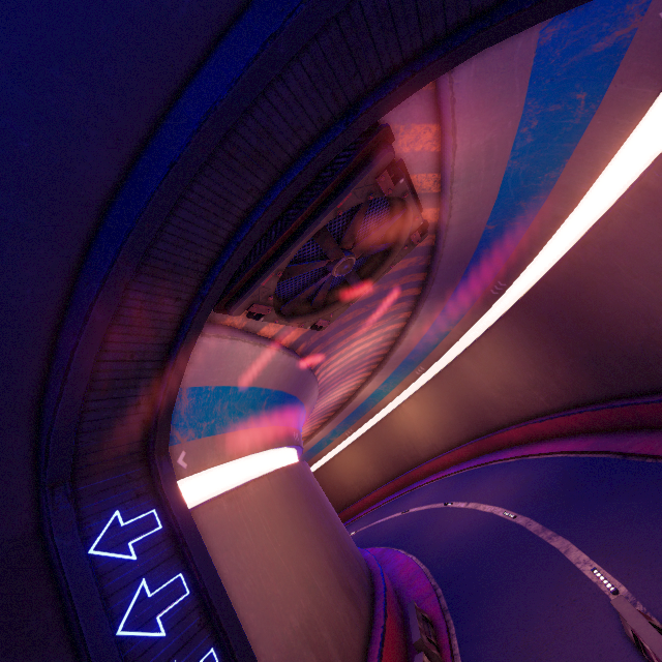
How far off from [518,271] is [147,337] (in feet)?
51.2

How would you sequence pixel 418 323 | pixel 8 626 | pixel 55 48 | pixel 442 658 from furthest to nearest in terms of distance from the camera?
pixel 418 323, pixel 442 658, pixel 8 626, pixel 55 48

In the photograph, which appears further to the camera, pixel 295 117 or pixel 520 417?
pixel 520 417

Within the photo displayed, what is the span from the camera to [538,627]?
9.07 metres

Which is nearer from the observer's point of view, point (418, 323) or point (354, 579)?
point (354, 579)

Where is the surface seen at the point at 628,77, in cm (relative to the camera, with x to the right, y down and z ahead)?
(589, -503, 655)

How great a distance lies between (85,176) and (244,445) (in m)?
9.09

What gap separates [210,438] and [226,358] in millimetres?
2475

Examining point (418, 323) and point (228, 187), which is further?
point (418, 323)

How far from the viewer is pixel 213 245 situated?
7.01 metres

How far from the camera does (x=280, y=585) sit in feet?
30.5

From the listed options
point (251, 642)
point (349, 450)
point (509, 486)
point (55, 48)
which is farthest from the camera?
point (349, 450)

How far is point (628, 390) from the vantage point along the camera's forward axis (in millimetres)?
14711

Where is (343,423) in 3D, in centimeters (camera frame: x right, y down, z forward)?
(164, 1176, 4203)

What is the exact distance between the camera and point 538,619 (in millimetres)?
9312

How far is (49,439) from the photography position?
19.0 feet

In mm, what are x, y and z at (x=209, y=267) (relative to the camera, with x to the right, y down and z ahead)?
(-2692, -1409, 7332)

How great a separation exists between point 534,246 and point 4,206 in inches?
620

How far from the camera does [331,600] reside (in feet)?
35.1

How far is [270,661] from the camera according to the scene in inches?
301

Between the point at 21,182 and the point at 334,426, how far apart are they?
4060 centimetres

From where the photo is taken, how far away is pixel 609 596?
848 cm

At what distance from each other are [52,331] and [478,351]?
23.8 metres
